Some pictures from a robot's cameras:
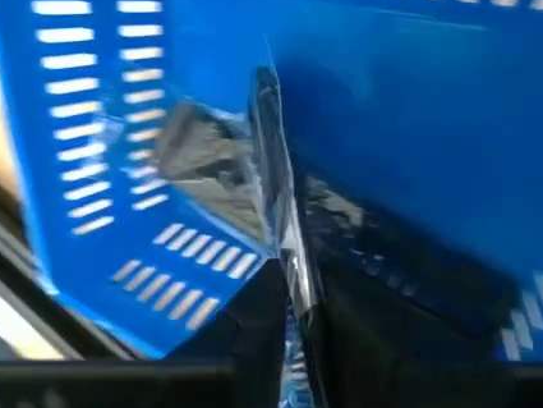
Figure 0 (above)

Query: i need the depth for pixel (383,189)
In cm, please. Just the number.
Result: 12.7
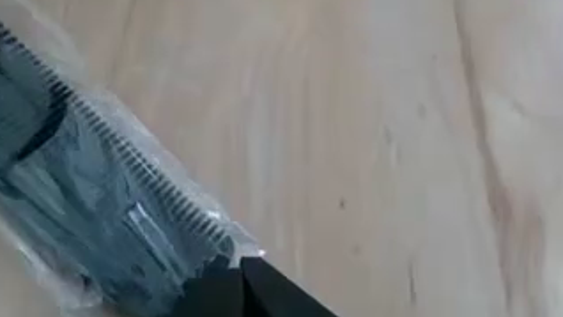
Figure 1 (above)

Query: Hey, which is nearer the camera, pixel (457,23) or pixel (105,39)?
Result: pixel (105,39)
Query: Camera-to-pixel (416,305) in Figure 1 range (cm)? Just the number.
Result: 10.5
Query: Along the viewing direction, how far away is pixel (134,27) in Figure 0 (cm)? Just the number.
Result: 13.8
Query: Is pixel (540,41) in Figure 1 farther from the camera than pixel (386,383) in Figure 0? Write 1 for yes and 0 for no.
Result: 1
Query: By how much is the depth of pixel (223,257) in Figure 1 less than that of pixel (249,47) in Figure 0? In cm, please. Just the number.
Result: 3.3
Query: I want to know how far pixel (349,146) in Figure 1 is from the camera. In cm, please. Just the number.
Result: 11.7
